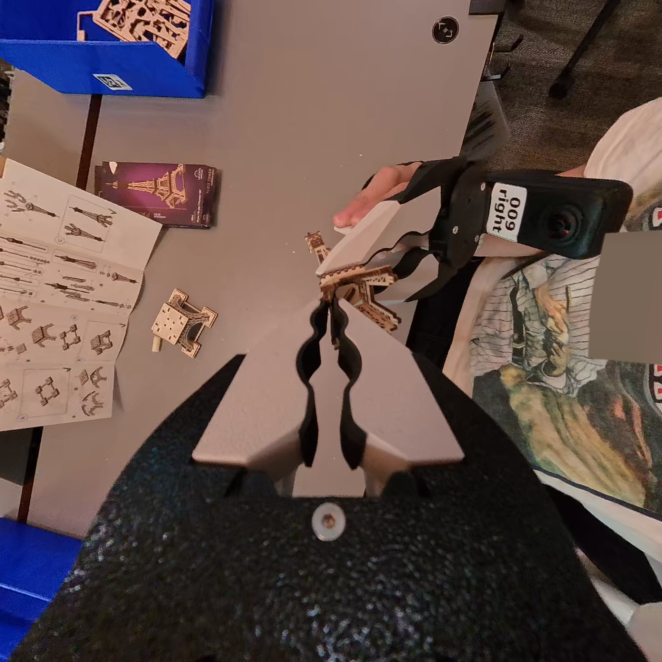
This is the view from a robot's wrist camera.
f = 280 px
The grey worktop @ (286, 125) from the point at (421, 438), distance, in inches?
roughly 19.5 in

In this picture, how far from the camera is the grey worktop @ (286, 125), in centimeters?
Roughly 42.1 cm.

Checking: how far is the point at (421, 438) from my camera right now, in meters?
I'd say 0.069 m.

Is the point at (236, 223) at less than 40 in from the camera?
Yes

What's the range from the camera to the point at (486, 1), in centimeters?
It's about 37.3 cm away.

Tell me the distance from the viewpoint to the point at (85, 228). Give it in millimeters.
I'd estimate 394 mm.

